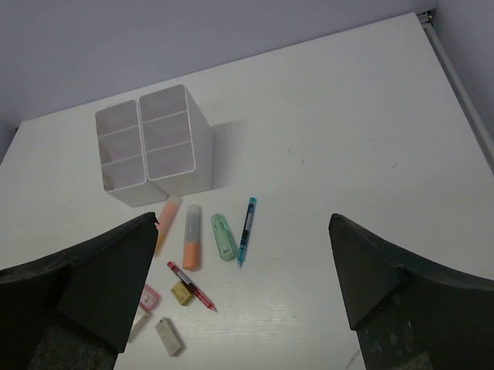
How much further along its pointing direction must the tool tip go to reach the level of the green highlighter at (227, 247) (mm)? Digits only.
152
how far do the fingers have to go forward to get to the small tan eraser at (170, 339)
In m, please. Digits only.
0.027
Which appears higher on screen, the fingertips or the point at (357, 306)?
The fingertips.
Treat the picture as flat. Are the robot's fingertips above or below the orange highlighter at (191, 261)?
Above.
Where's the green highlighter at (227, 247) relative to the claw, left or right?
left
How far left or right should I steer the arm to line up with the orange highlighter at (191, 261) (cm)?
9.6 to the left
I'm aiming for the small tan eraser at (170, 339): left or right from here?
left
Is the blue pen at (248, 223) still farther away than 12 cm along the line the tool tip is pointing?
Yes.
